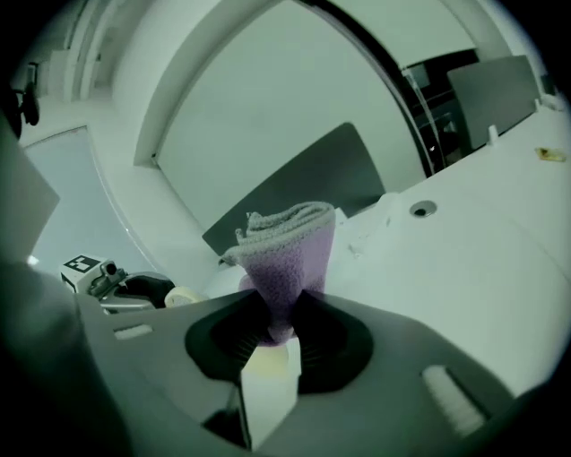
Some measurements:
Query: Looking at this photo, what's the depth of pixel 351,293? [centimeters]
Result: 22.9 cm.
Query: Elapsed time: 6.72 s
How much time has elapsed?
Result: The elapsed time is 6.72 s.
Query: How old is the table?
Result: Can't tell from the photo.
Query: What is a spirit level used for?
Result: It is used to check whether a surface is horizontal or vertical.
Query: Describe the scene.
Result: A wide, distorted view shows a gripper holding a bunched purple and grey cloth above a white table. Dark grey panels stand along the table's far side, with pale walls behind them. Another device carrying a black and white marker cube is visible at the left.
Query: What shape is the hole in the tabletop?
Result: Round.
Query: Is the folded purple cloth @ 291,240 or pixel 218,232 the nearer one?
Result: The folded purple cloth @ 291,240.
